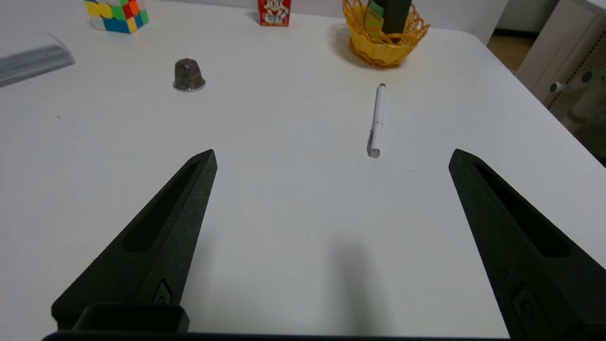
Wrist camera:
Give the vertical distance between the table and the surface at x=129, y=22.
1.7 cm.
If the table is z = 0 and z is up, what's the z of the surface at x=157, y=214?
11.1 cm.
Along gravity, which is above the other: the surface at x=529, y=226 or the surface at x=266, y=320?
The surface at x=529, y=226.
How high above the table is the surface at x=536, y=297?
11.6 cm.
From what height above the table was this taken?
18.0 cm.
